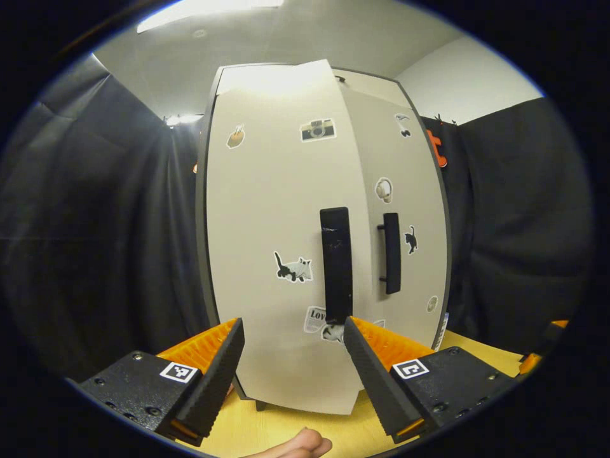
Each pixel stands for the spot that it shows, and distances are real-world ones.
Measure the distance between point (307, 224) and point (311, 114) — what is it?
201mm

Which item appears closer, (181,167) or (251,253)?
(251,253)

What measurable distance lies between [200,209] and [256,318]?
0.215 meters

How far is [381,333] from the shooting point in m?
0.113

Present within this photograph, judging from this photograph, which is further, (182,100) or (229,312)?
(182,100)

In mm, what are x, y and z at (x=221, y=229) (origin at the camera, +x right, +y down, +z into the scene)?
(-127, 0, 291)

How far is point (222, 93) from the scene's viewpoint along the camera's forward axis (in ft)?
1.039

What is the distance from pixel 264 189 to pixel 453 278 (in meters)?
1.225

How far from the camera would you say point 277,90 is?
0.296 metres

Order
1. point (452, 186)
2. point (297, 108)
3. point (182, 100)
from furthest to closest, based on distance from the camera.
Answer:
point (452, 186) → point (182, 100) → point (297, 108)

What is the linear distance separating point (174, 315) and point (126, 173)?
2.361 feet

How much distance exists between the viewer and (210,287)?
0.939 feet

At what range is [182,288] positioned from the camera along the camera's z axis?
2.566 ft

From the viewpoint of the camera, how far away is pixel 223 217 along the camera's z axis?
0.291 metres

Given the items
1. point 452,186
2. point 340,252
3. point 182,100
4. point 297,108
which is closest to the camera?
point 340,252

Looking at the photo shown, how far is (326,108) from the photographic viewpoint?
10.81 inches

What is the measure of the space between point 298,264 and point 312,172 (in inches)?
5.60

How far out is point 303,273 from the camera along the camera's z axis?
0.865ft

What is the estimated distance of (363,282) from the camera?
0.817ft

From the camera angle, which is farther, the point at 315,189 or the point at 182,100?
the point at 182,100

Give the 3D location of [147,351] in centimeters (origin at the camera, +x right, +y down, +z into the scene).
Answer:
(-59.3, 53.9, 45.2)

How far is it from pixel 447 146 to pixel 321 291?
46.39 inches

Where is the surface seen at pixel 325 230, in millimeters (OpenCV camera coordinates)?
(25, 2, 247)
